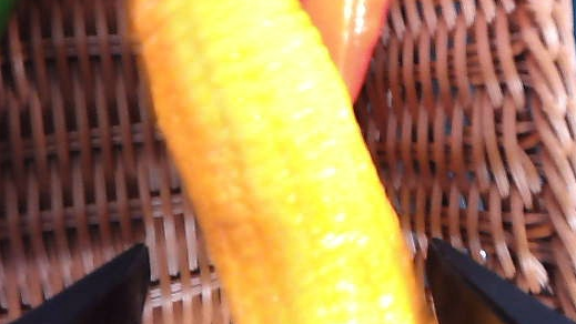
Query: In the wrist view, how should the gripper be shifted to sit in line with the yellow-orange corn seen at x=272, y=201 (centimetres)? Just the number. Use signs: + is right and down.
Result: (-0.5, -1.8)
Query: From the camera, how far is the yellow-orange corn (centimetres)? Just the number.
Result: 11.2
